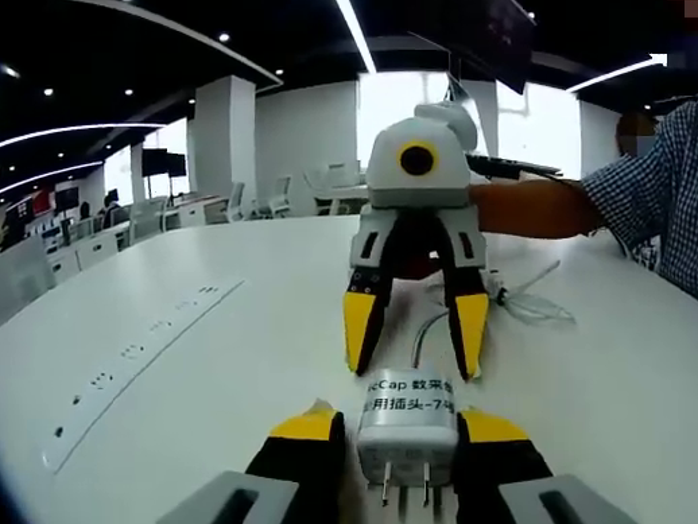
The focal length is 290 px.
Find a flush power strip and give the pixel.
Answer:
(142,348)

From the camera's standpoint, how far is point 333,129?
178.36 inches

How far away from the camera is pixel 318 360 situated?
0.179m

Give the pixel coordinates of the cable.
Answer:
[419,340]

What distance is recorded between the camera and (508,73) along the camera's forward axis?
71.5cm

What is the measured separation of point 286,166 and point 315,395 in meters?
5.181

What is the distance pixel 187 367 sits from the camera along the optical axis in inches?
6.89

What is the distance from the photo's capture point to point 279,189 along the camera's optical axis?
4.421 metres

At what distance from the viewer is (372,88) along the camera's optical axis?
4.220 meters

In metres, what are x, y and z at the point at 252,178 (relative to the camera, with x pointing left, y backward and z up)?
(1.596, -4.325, 1.354)

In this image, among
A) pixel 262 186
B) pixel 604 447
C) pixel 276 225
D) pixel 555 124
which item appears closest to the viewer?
pixel 604 447

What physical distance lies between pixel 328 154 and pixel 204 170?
2099mm

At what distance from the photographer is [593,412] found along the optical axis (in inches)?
3.67

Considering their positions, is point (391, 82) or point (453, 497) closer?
point (453, 497)

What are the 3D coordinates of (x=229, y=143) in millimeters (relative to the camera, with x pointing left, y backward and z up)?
(1771, -3620, 1706)

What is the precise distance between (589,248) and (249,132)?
4.699m

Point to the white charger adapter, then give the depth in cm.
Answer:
(408, 411), 8.5 cm

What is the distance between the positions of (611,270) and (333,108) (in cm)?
498.0

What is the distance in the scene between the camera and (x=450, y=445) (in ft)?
0.235

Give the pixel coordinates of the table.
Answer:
(640, 404)

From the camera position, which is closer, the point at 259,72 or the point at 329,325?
the point at 329,325
